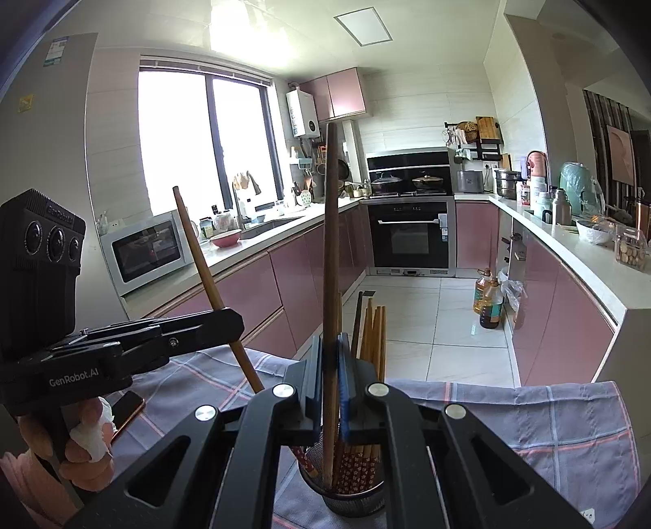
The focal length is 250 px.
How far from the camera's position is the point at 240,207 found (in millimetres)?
1660

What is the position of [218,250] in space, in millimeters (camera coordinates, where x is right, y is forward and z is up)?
(-540, 1172, 160)

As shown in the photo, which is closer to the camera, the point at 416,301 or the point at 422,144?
the point at 416,301

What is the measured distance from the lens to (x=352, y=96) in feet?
6.90

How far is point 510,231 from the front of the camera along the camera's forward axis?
1.32 m

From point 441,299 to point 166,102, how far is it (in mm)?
2594

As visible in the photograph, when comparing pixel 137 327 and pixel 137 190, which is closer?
pixel 137 327

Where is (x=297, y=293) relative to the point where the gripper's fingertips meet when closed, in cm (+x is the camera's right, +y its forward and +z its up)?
(-16.8, 133.2, -3.2)

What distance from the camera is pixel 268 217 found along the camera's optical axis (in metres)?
1.91

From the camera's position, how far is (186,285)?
2.618ft

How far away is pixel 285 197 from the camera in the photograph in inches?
93.38

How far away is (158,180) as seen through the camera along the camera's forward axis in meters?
1.21

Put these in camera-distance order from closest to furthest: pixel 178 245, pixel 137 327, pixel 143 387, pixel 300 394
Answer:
pixel 300 394
pixel 137 327
pixel 143 387
pixel 178 245

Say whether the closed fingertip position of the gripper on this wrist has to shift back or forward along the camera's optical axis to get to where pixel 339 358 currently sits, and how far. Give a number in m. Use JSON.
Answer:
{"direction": "back", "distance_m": 0.026}

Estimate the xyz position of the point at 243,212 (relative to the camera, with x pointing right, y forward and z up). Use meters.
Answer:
(-0.591, 1.667, 0.496)

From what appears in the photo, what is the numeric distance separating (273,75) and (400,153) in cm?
158.0

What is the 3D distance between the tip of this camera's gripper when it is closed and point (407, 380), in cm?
27.4

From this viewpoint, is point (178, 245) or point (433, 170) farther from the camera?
point (433, 170)

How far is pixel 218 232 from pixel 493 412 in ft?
5.49

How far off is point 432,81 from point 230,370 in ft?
10.05

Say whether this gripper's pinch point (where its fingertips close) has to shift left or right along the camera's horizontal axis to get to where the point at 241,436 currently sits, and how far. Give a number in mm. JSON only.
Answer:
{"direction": "left", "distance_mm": 25}

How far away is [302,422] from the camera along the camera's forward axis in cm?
6.9

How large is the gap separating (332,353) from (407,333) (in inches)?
64.93

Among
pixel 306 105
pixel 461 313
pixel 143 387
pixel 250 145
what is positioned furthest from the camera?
pixel 306 105

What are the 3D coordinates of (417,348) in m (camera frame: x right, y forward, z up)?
(0.576, 1.464, -0.419)

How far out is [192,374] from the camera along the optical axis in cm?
43.4

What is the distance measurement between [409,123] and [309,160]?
3.902 ft
